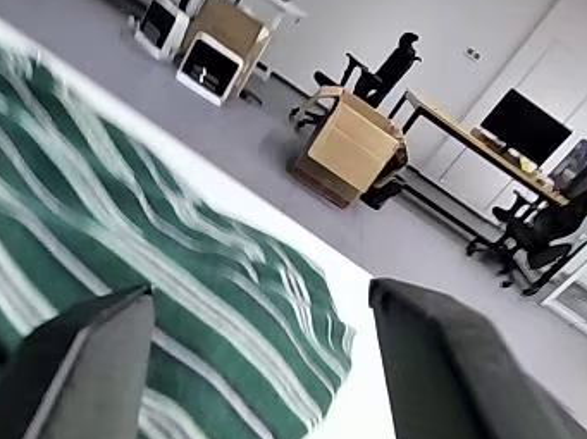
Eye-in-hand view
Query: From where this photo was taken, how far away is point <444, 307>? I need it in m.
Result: Approximately 0.078 meters.
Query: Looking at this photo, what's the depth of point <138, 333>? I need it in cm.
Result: About 9.1 centimeters.
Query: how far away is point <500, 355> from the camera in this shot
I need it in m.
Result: It's roughly 0.068 meters from the lens.
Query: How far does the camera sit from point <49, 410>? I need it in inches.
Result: The depth is 2.4 inches.
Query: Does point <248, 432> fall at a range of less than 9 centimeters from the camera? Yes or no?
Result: no
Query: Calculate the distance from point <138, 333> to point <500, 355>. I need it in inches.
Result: approx 2.3 inches
